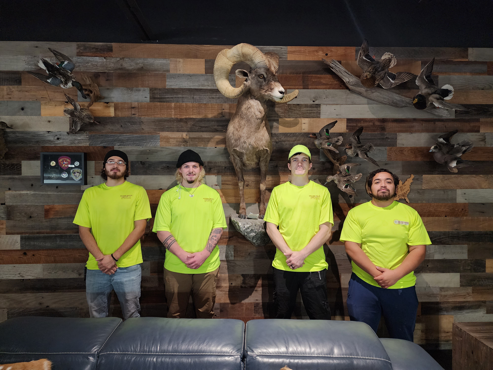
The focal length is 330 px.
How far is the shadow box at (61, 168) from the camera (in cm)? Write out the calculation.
Edge pixels: (40, 168), (86, 168)
Physical size ≈ 40.2 cm
Size in the image = 86 - 40 = 46 px
Distance = focal length * physical size / size in the image = 330 * 40.2 / 46 = 288.4 cm
